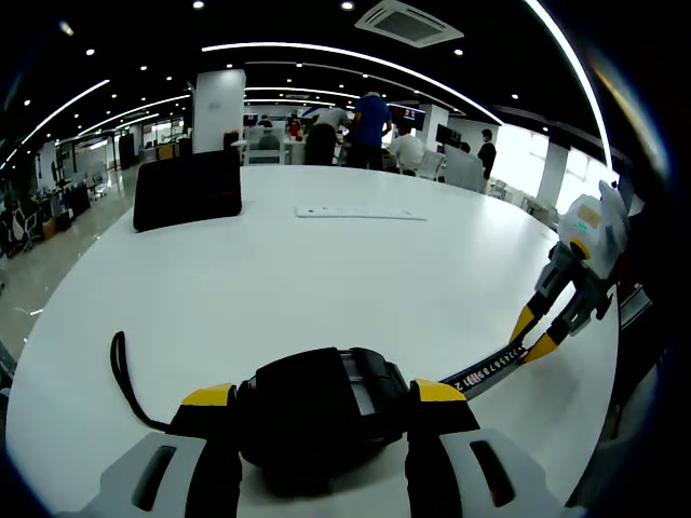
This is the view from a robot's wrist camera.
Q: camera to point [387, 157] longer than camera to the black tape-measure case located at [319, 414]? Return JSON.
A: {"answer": true}
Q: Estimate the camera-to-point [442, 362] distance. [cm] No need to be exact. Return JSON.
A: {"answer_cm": 18}
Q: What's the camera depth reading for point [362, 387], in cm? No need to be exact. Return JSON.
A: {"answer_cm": 7}
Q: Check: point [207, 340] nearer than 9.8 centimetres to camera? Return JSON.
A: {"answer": false}
